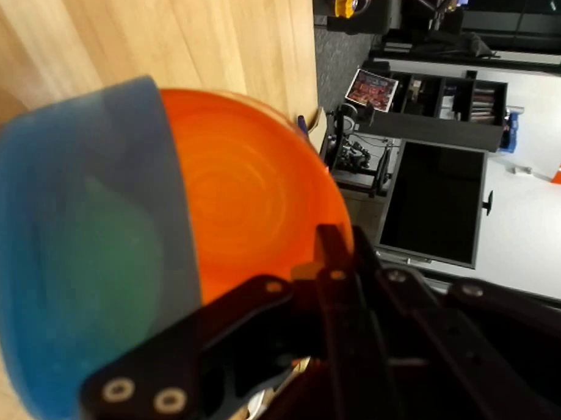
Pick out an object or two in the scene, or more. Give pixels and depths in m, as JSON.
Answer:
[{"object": "orange bowl", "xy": [243, 194], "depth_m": 0.182}, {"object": "translucent blue bowl", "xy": [54, 249], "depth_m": 0.123}]

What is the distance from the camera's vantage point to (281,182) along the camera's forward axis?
0.585 ft

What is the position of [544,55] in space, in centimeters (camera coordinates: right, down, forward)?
(271.6, -160.2, 473.1)

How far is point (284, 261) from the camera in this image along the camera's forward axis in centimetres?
18.8

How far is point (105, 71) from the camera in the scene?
0.687 ft

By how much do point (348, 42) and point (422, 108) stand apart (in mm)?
1085

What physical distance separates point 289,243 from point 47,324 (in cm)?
9.5

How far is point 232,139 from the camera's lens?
17.3 cm

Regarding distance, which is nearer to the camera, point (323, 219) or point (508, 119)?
point (323, 219)

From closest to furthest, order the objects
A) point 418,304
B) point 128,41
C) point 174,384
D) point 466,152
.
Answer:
point 174,384
point 418,304
point 128,41
point 466,152

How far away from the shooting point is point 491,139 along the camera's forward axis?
4.356 meters

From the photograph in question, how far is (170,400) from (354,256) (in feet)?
0.256

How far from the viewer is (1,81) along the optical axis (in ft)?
0.528

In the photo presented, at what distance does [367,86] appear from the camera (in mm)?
5230

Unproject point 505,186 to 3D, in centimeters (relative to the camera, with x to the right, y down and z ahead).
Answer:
(212.0, -22.5, 431.9)

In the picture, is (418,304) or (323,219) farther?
(323,219)

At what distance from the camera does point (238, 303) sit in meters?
0.110

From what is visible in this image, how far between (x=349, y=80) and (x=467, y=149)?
1621 millimetres
